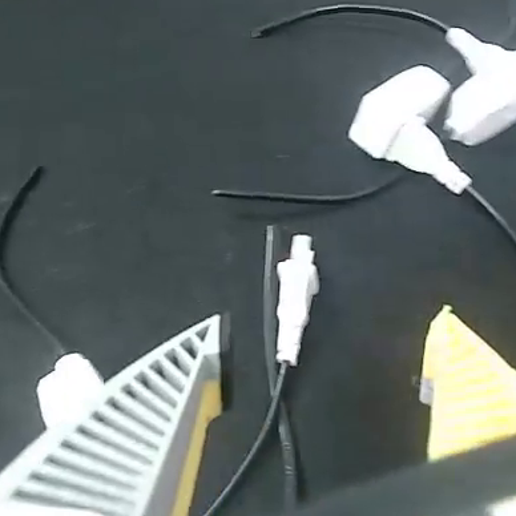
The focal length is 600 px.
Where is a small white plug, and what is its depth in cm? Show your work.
Position in the image: (298, 273)
Edges: (297, 236), (297, 354)
Size in the image = 354 − 236 = 118 px
Real size ≈ 4.9 cm
Distance = focal length × real size ÷ size in the image = 600 × 4.9 ÷ 118 = 24.9 cm
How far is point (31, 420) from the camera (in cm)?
22.4
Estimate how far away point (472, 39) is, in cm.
32.1
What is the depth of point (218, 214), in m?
0.276
